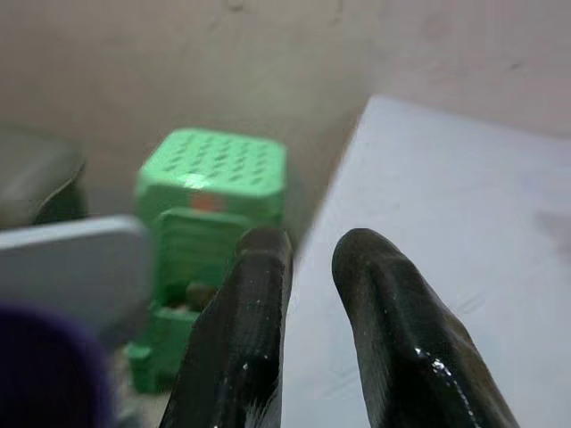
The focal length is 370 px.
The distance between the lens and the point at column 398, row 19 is 79 cm.
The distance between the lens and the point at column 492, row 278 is 28 cm.
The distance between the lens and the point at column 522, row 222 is 37 cm.
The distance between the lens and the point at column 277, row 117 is 89 cm.
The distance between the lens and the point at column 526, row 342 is 23 cm.
